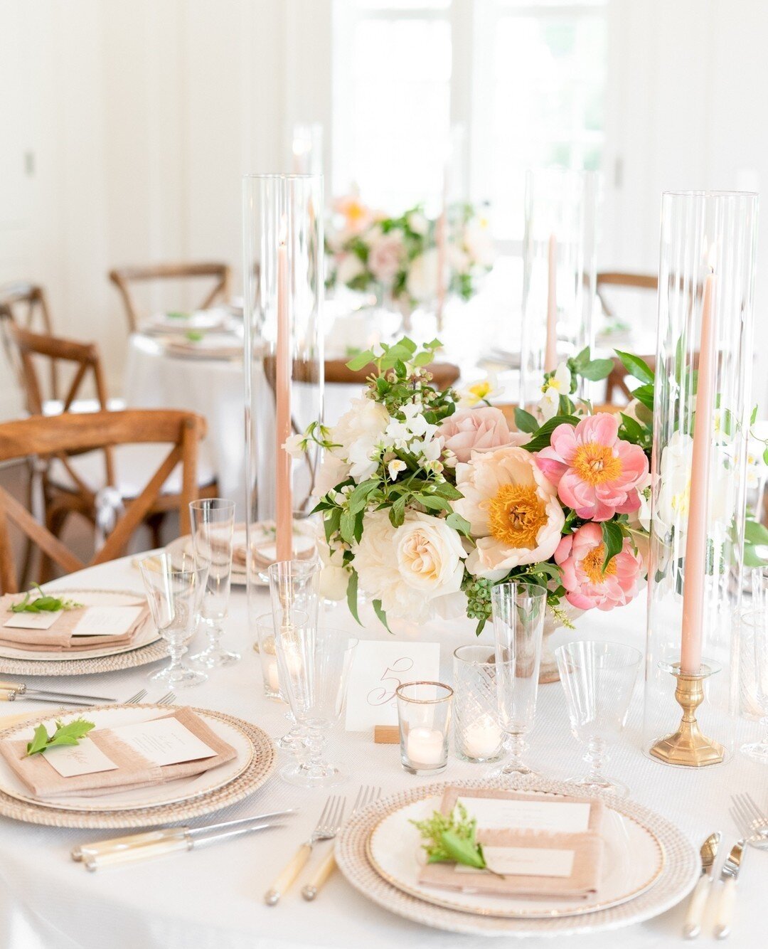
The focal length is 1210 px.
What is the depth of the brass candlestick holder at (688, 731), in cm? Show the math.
Edge pixels: (678, 664), (678, 766)
Actual span ≈ 10.2 cm
Apparent span = 766 − 664 = 102 px
Depth = focal length × actual span / apparent span = 1210 × 10.2 / 102 = 121.0 cm
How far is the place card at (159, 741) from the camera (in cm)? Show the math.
Edge pixels: (113, 729), (217, 754)
Actual span ≈ 10.4 cm
Apparent span = √((217 − 113)² + (754 − 729)²) = 107 px
Depth = focal length × actual span / apparent span = 1210 × 10.4 / 107 = 117.6 cm
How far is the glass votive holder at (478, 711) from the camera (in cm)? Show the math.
Edge pixels: (474, 645), (479, 763)
Actual span ≈ 11.7 cm
Apparent span = √((479 − 474)² + (763 − 645)²) = 118 px
Depth = focal length × actual span / apparent span = 1210 × 11.7 / 118 = 120.0 cm
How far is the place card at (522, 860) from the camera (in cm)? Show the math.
Edge pixels: (483, 860), (573, 862)
Actual span ≈ 7.1 cm
Apparent span = √((573 − 483)² + (862 − 860)²) = 90 px
Depth = focal length × actual span / apparent span = 1210 × 7.1 / 90 = 95.5 cm
